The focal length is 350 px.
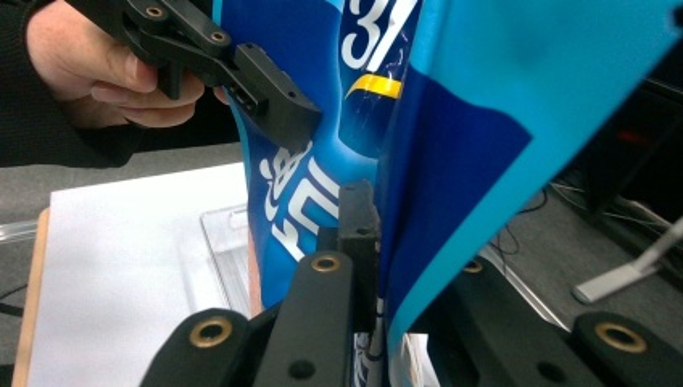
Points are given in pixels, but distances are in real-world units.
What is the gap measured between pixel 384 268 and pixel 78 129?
0.229 metres

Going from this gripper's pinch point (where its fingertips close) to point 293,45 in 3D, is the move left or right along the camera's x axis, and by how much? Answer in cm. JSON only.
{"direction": "left", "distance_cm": 2.6}

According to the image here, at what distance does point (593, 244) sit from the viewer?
158.2cm

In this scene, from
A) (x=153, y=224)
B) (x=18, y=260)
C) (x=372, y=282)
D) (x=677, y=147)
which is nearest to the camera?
(x=372, y=282)

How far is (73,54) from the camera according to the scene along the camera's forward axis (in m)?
0.166

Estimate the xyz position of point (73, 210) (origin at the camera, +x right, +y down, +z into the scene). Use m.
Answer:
(-0.391, 0.025, 0.507)

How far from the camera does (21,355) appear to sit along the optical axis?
36.0 cm

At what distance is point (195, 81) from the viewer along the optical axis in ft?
0.599

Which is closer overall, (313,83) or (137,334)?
(313,83)

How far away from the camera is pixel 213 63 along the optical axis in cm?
13.2

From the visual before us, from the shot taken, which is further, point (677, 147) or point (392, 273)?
point (677, 147)

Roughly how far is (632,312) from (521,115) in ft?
5.598

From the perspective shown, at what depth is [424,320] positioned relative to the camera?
76 mm

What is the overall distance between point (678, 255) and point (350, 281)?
2115 millimetres

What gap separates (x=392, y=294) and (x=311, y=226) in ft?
0.146

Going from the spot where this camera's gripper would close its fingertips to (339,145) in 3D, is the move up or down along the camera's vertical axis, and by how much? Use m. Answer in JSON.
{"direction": "up", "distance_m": 0.020}

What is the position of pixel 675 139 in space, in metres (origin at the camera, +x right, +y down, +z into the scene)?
(1.467, -0.235, 1.526)

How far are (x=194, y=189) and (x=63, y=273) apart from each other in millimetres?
207

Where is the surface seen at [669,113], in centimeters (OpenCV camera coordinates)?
(137.8, -33.3, 146.1)

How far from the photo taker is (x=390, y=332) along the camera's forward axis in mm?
73

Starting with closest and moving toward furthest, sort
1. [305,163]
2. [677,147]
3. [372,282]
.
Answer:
[372,282] → [305,163] → [677,147]

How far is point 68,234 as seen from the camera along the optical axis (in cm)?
47.5

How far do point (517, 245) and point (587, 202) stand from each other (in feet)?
2.027

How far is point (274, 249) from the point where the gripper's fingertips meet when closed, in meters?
0.042

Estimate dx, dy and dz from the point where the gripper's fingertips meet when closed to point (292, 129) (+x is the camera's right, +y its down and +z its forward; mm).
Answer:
(-25, -27, 3)

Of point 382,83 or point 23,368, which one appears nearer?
point 382,83

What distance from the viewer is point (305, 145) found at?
118mm
